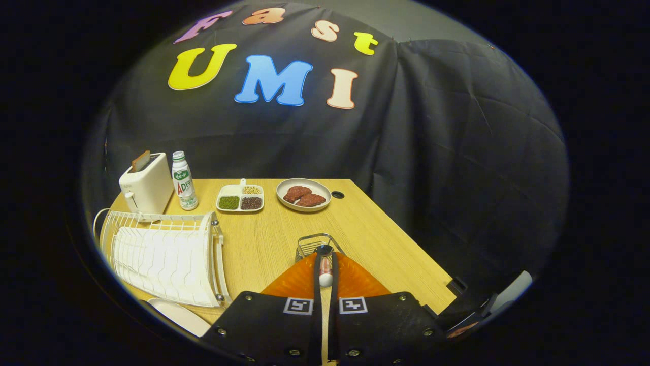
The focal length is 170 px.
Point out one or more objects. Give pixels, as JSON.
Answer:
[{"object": "wire basket", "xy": [316, 245]}]

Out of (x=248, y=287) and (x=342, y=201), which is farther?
(x=342, y=201)

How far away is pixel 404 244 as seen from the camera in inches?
16.52

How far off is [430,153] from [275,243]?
839 mm

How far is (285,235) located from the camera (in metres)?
0.402

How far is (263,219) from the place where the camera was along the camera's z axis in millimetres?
441

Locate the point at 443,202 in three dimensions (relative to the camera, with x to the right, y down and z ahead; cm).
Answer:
(56.9, 7.0, 68.8)

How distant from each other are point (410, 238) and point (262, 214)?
453mm

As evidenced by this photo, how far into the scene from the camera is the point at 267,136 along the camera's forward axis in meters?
0.718

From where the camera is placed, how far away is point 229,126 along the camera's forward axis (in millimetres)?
600

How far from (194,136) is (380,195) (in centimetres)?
109.7

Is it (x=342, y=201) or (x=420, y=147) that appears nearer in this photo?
(x=342, y=201)

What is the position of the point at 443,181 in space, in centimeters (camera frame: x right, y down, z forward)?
(56.5, -4.5, 68.9)

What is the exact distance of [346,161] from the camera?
0.961 meters

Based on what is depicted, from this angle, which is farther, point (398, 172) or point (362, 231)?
point (398, 172)

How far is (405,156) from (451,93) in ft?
1.740

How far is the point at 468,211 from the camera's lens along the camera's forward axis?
21.82 inches

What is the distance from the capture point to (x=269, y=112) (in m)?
0.664
